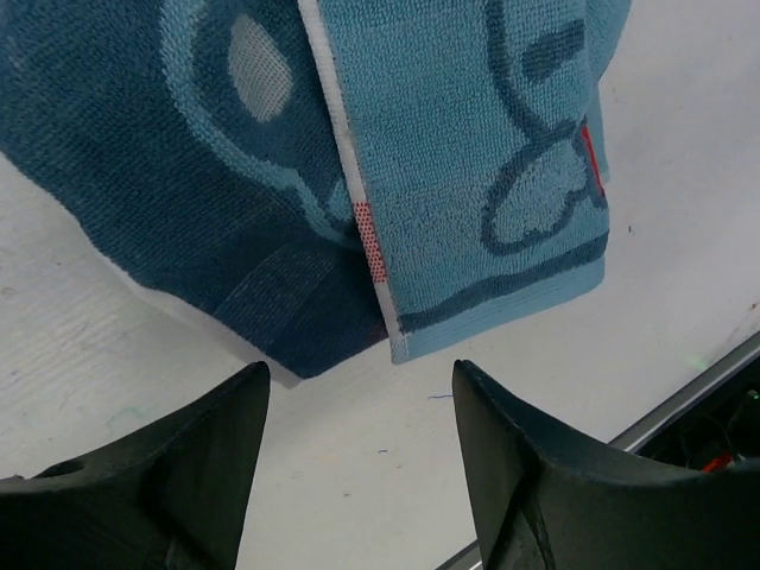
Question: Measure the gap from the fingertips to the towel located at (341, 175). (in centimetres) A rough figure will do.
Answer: 6 centimeters

